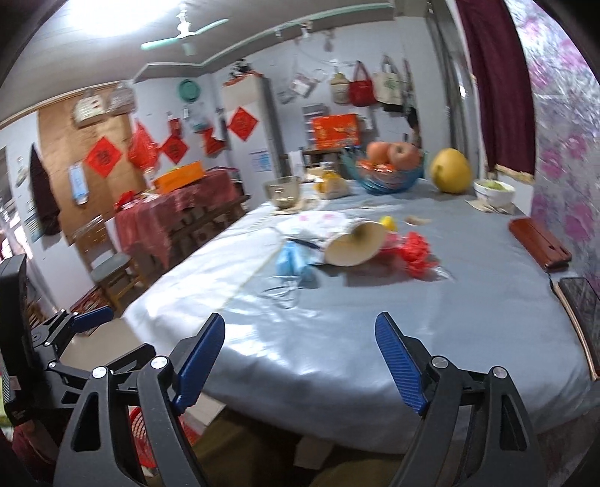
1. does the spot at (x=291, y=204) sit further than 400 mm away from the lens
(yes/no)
yes
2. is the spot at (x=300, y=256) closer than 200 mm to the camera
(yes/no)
no
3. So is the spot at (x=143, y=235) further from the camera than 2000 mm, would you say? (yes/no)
no
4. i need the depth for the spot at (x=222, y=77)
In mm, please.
around 2282 mm
